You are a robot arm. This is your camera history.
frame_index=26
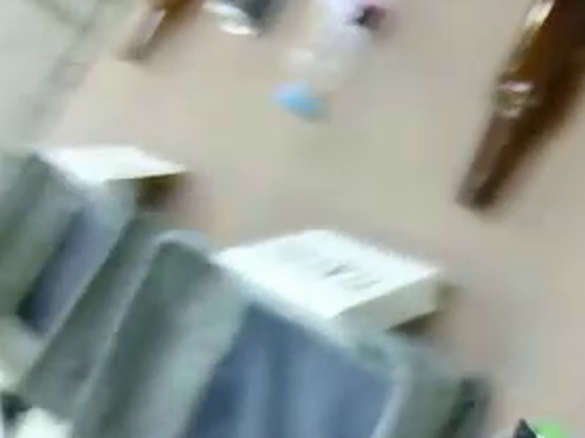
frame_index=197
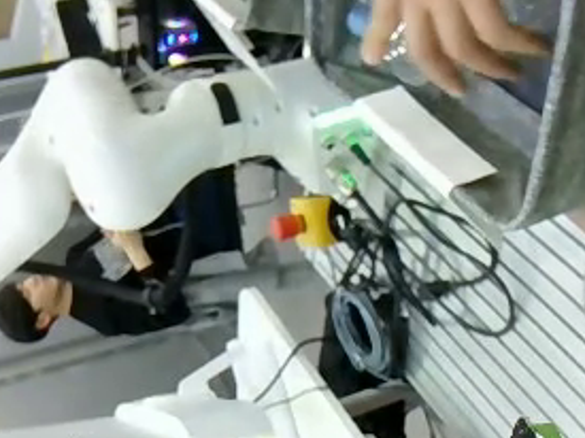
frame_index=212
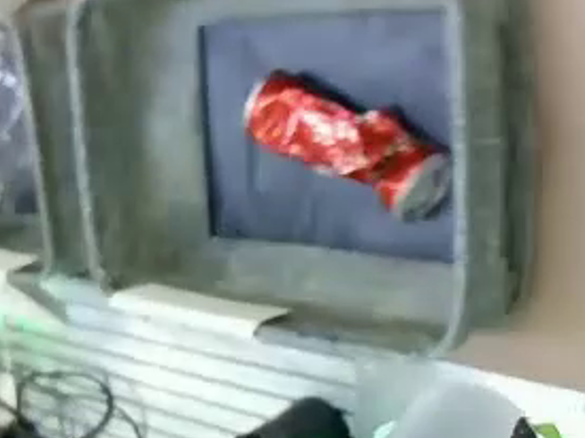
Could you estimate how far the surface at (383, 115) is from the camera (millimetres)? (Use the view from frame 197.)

562

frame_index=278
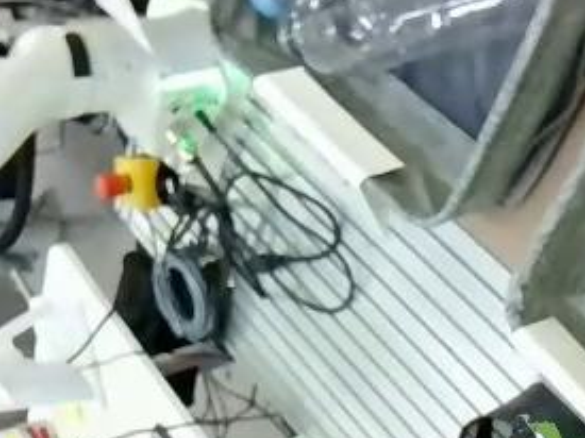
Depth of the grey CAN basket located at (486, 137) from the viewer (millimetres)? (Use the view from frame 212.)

384

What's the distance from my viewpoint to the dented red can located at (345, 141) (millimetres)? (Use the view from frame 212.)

471

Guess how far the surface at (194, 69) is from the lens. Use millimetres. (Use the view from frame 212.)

568

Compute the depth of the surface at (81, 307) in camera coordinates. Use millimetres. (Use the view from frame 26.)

667

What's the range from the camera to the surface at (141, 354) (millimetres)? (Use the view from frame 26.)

642

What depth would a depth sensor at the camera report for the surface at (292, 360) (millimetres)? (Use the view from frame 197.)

1152

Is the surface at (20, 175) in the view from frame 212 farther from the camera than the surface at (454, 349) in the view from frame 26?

yes

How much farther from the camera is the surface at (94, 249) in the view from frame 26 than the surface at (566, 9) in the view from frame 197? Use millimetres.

472

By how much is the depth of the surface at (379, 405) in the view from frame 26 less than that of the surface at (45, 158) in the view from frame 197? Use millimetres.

314

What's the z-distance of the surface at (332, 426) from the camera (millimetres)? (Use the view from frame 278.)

939

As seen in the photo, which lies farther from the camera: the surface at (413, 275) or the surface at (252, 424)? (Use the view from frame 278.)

surface at (252, 424)

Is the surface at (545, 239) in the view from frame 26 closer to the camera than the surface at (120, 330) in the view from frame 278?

yes

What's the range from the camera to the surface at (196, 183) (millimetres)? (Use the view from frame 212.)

586

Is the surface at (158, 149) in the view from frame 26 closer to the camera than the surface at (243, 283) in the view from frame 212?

no

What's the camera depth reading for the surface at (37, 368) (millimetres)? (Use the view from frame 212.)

1010

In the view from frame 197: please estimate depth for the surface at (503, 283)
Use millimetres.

838

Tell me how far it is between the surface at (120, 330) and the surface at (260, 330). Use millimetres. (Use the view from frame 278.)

214

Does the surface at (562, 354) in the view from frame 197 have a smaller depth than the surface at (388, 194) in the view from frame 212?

no

